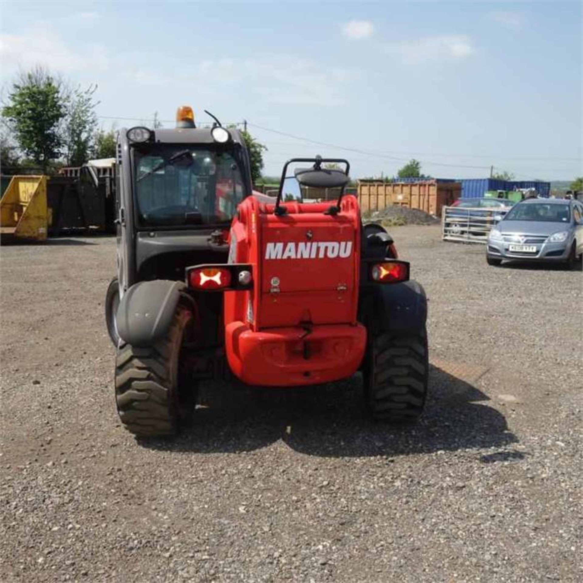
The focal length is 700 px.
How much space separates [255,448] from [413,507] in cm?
117

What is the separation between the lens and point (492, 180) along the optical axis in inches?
1597

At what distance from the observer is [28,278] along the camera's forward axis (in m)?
12.5

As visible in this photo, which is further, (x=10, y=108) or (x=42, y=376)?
(x=10, y=108)

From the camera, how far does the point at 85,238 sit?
2131cm

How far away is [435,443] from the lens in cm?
452

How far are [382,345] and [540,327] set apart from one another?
4.45 metres

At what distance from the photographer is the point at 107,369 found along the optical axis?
632 cm

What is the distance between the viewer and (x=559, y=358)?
22.7ft

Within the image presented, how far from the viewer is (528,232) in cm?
1419

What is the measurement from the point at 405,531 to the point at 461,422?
5.45ft

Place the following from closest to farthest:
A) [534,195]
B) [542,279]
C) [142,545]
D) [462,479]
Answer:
[142,545]
[462,479]
[542,279]
[534,195]

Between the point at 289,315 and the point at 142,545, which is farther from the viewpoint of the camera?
the point at 289,315

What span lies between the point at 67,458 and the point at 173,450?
0.65 meters

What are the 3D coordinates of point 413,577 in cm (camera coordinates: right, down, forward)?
(53, 125, 305)

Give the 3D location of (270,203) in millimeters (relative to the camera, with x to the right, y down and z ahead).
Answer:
(-154, -634, 5012)

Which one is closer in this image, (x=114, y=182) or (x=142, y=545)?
(x=142, y=545)

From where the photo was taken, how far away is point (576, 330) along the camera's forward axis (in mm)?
8297

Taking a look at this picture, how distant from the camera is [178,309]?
15.0 ft

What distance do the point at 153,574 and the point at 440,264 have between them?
41.4 feet

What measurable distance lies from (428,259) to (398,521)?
1294 cm

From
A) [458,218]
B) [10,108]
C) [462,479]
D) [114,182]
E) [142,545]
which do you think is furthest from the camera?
[10,108]

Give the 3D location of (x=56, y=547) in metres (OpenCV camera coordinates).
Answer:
(-1.10, 1.20, 3.28)
